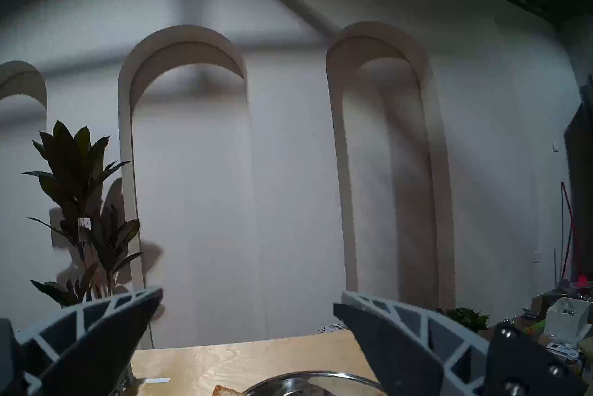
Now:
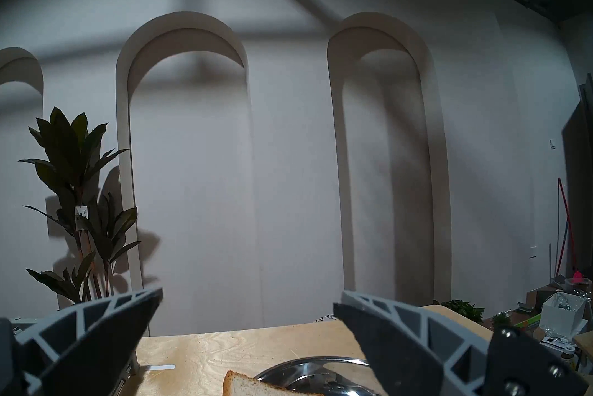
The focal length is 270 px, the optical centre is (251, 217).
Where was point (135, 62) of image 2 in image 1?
[137, 75]
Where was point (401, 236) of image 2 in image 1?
[404, 244]
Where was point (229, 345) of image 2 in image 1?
[223, 358]
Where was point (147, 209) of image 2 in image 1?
[149, 222]
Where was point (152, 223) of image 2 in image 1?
[154, 234]
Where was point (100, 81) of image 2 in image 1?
[102, 94]
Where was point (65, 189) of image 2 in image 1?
[68, 201]
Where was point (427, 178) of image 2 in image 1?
[429, 185]
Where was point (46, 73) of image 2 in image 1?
[50, 86]
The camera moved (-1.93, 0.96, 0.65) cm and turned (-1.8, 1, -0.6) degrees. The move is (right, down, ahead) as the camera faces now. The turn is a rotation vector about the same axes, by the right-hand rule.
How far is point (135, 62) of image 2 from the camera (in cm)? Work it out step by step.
In image 1: (137, 75)
Lens distortion: too large to triangulate
Estimated depth ≈ 168.0 cm
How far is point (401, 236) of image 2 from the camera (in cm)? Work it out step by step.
In image 1: (404, 244)
Lens distortion: too large to triangulate
Estimated depth ≈ 185.2 cm
